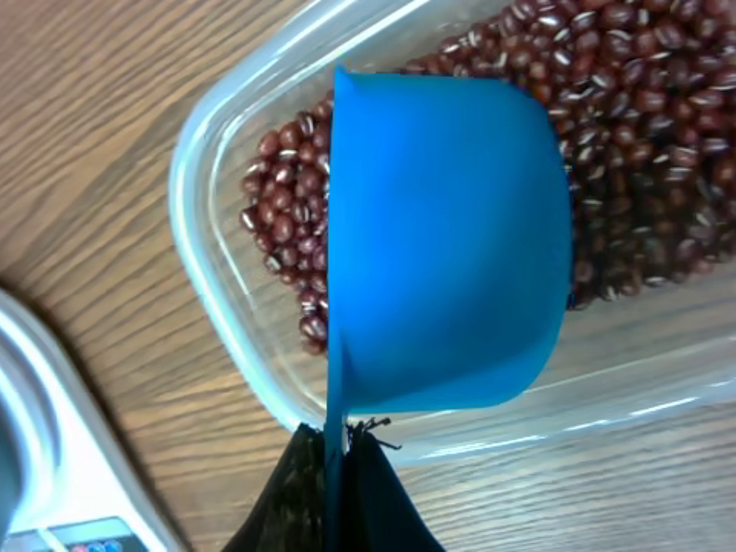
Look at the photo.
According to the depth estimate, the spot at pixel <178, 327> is 237 mm from the camera.
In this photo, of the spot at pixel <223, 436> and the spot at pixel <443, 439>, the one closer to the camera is the spot at pixel <443, 439>.
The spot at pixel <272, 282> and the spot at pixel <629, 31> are 118 mm apart.
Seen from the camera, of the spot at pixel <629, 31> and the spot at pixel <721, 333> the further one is the spot at pixel <721, 333>.
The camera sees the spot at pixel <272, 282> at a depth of 154 mm.
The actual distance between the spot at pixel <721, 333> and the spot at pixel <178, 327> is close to 223 mm.
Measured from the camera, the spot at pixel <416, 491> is 231 mm away.
